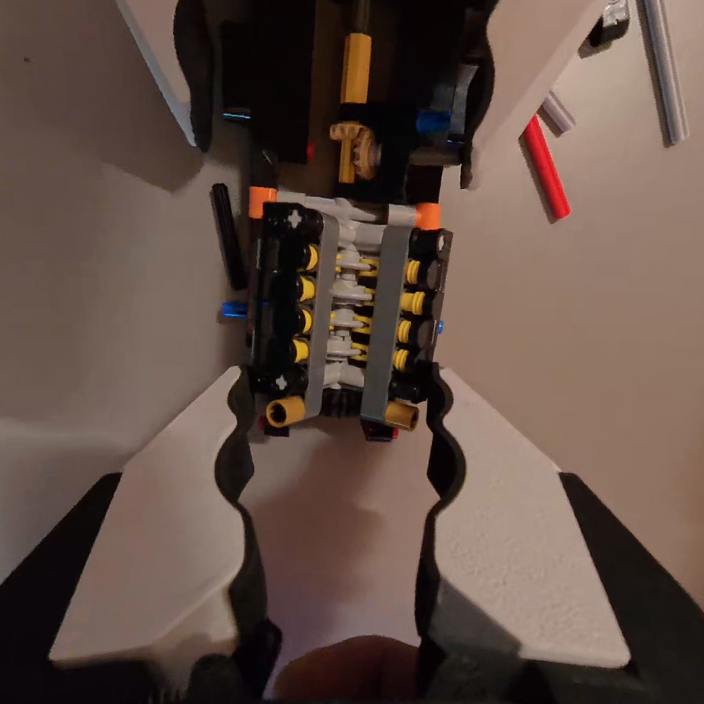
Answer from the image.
The distance from the camera to the red axle at column 546, row 169 comes out to 15.7cm.
Relative to the camera, the engine block at column 349, row 313 sits at a depth of 14.0cm.
Measured from the camera, the farther of the spot at pixel column 134, row 195 and the spot at pixel column 585, row 448 is the spot at pixel column 585, row 448.
Of the short black pin at column 229, row 243 and the spot at pixel column 539, row 438, the more distant from the viewpoint is the spot at pixel column 539, row 438.
